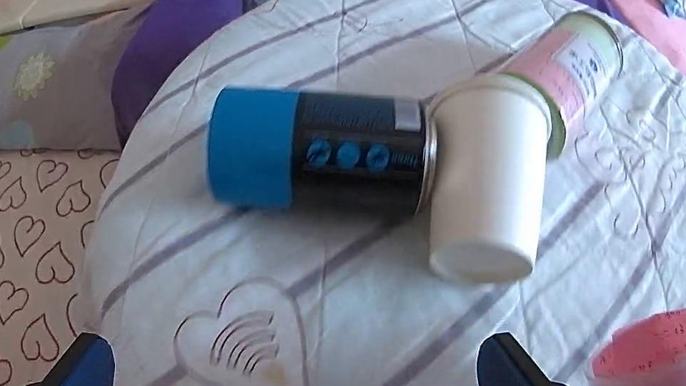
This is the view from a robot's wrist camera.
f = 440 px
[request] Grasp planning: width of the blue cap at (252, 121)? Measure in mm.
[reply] 42mm
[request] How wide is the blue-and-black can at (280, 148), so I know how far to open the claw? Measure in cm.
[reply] 5.6cm
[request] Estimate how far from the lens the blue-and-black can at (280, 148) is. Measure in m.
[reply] 0.210m
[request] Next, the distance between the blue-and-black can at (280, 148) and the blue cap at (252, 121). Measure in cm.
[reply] 1.9cm
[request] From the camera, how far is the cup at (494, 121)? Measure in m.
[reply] 0.202m
